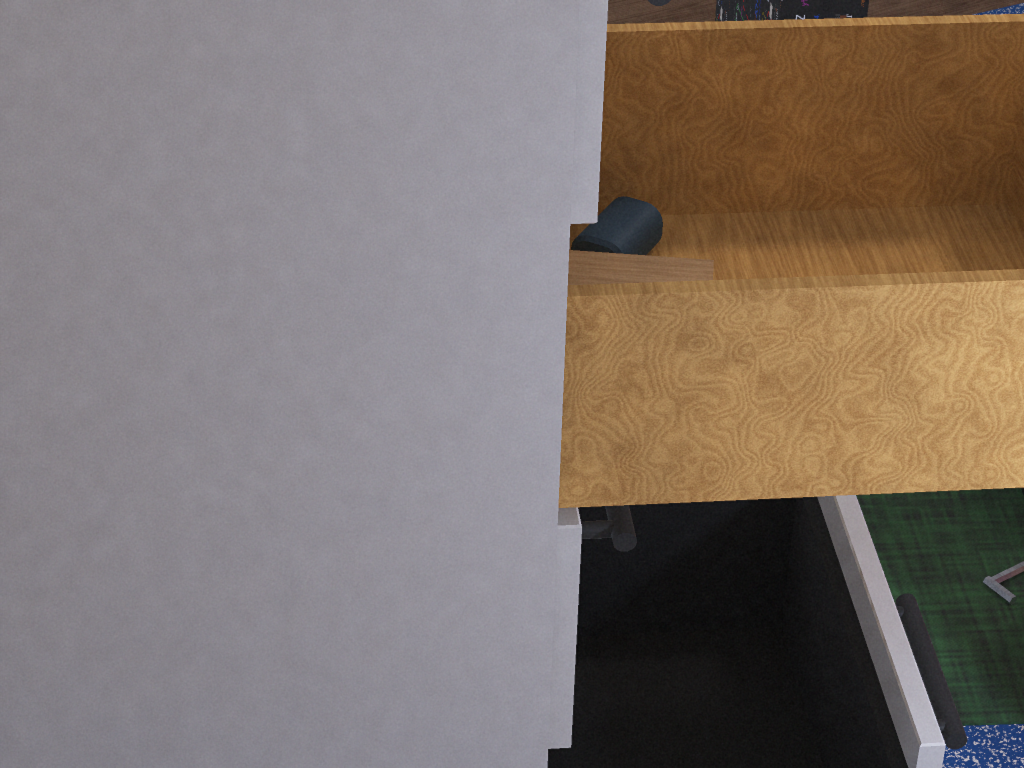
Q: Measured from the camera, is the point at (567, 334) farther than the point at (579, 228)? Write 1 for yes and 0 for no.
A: 0
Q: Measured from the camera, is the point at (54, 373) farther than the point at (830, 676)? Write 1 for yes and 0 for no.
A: 0
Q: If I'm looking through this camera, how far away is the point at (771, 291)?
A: 35.6 inches
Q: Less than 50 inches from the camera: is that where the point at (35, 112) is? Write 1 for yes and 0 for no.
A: 1
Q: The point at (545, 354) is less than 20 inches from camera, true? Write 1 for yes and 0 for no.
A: 0
